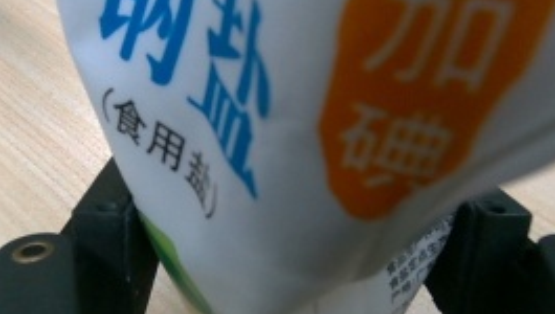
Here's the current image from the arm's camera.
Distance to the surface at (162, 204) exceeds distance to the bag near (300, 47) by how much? 2.3 cm
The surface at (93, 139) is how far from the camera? 15.7 cm
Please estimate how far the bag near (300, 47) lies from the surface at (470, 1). 1.4 cm
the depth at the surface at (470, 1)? 3.8 cm
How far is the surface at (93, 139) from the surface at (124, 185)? 8.8 cm
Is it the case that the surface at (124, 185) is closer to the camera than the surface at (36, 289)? no
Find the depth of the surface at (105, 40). 5.4 cm
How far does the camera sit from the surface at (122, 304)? 7.5 cm
